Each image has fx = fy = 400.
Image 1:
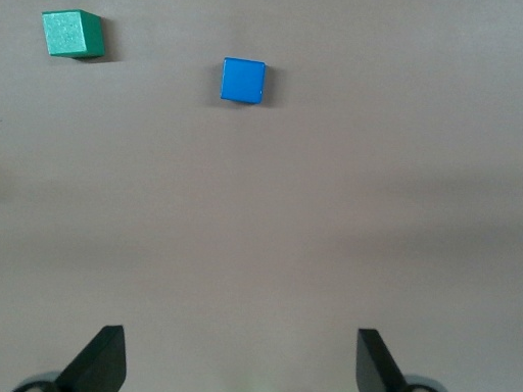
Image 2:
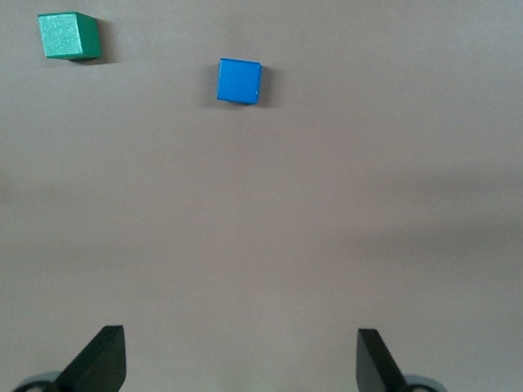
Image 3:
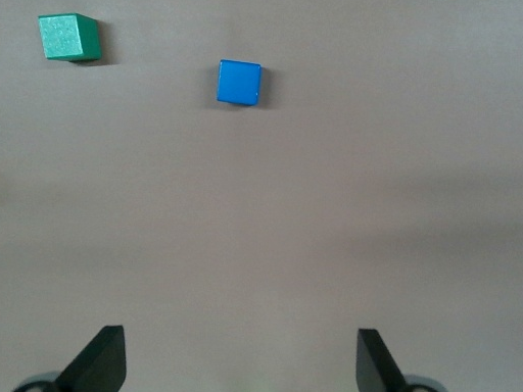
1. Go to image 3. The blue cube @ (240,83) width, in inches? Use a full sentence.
Measured across, the blue cube @ (240,83) comes to 2.1 inches.
